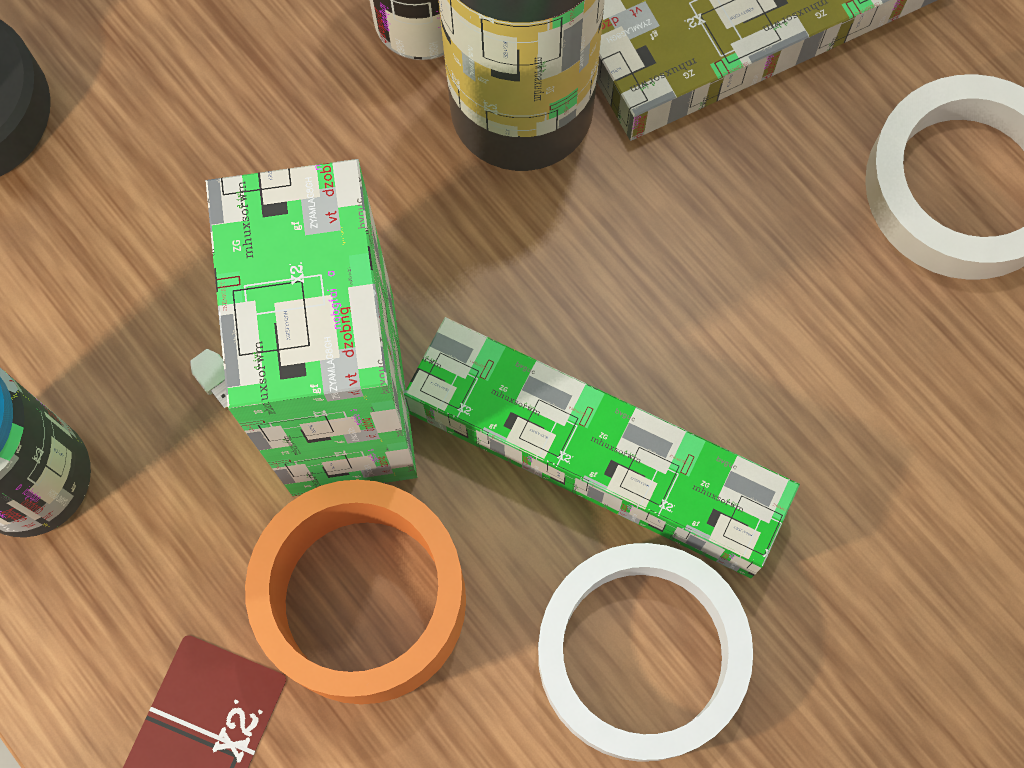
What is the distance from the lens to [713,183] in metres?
0.764

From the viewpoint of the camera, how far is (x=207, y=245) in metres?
0.756

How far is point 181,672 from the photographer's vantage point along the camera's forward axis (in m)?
0.695

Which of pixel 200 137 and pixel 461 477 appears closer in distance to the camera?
pixel 461 477

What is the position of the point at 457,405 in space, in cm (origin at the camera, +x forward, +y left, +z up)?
(69.1, 2.6, -1.0)

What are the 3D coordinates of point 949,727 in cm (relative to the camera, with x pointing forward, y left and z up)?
(68.6, -20.4, -16.0)

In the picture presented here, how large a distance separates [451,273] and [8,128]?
23.4cm

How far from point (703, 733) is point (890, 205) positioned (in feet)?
0.908

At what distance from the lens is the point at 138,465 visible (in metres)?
0.724

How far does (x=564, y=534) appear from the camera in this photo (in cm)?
71.2

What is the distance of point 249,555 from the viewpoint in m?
0.711

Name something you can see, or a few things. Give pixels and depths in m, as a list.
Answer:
- box [600,448]: 0.684 m

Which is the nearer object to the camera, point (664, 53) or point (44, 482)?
point (44, 482)

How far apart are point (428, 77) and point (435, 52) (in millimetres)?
14

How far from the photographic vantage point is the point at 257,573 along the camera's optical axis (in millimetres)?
660

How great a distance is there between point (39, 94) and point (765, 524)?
42.7cm

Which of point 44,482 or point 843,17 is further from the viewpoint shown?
point 843,17

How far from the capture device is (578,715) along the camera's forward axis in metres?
0.665
